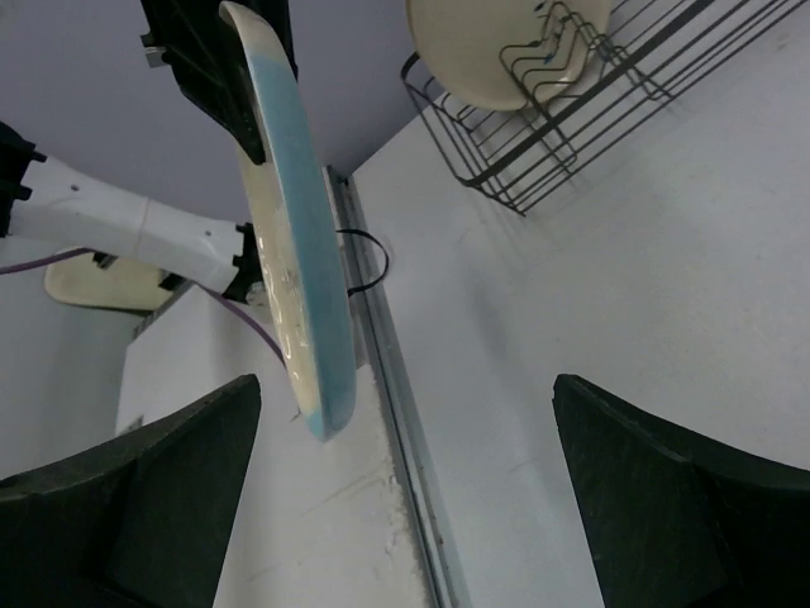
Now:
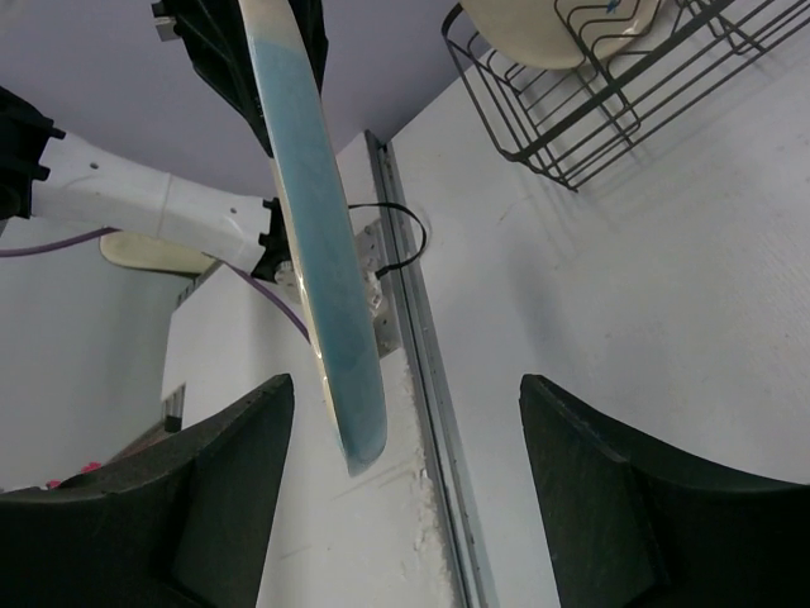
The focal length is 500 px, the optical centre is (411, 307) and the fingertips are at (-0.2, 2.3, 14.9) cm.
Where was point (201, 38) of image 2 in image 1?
[190, 64]
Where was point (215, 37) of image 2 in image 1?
[206, 62]
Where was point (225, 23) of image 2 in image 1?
[216, 51]
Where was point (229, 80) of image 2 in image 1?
[214, 101]
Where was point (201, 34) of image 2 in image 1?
[190, 60]
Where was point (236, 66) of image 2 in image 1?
[225, 86]
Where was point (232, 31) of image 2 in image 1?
[222, 57]
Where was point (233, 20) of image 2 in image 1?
[224, 48]
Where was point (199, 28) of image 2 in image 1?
[188, 55]
